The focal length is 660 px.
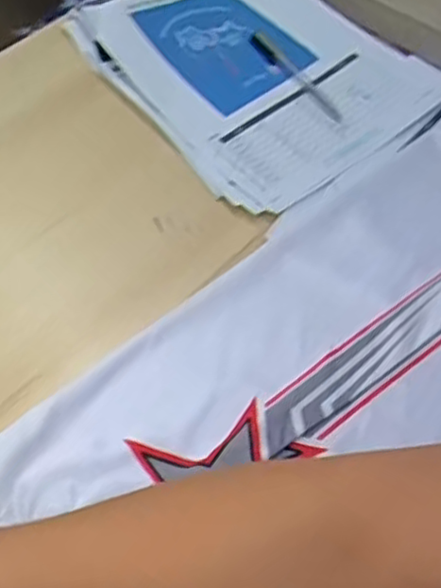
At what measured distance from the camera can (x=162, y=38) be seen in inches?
26.34

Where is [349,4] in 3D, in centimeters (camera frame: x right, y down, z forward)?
(12.2, -28.1, 72.0)

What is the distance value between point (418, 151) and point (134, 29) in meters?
0.284

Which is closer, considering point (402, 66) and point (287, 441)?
point (287, 441)

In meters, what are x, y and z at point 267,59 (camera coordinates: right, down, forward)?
(0.041, -0.221, 0.682)

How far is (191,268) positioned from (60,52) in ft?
0.889

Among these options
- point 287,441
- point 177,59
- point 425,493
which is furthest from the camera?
point 177,59

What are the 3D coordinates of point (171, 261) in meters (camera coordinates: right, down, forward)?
(-0.043, -0.026, 0.567)

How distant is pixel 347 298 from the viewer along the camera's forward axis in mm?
542

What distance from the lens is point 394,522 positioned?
0.270m

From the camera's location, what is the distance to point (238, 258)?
56.1 cm

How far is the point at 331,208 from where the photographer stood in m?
0.582

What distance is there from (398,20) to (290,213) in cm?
23.8

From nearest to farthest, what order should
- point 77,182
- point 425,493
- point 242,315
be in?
point 425,493, point 242,315, point 77,182

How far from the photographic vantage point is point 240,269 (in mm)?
548

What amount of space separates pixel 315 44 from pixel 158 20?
174 mm

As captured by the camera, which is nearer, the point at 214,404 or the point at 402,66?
the point at 214,404

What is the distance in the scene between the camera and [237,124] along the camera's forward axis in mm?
629

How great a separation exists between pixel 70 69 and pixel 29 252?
0.211 metres

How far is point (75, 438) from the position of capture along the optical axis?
0.445 metres

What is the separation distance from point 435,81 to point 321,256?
0.734ft

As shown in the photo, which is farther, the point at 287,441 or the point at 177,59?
the point at 177,59

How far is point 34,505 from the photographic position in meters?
0.417
